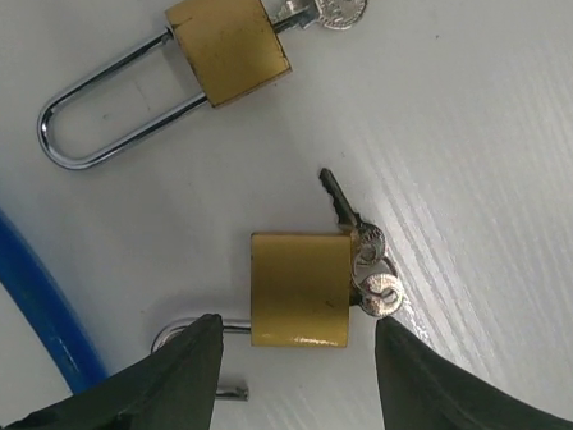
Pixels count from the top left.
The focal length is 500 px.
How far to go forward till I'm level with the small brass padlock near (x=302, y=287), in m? 0.011
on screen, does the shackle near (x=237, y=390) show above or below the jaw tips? below
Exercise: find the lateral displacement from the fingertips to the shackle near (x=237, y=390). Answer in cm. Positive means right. -2.1
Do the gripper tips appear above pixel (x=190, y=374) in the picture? yes
